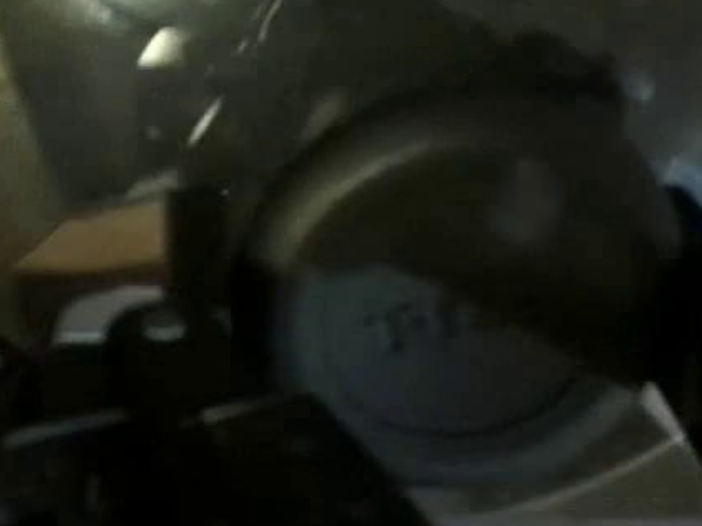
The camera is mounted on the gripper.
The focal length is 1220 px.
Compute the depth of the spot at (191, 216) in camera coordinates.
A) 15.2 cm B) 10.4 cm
A
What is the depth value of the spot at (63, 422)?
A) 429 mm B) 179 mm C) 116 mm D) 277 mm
C
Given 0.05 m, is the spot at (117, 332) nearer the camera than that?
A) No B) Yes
A
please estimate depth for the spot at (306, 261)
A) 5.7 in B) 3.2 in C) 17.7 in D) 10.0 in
A
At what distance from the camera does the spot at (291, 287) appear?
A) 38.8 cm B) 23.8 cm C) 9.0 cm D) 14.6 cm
D
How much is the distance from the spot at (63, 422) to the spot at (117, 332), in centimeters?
1.1 cm
